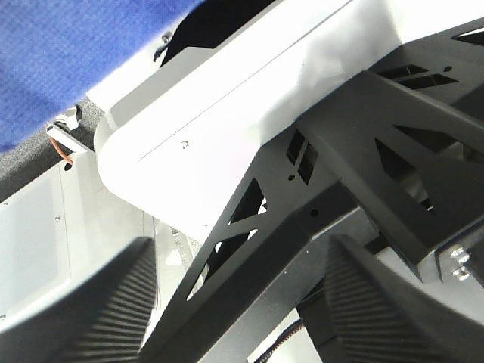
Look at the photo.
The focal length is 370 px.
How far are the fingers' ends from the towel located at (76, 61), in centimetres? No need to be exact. Approximately 8 cm.
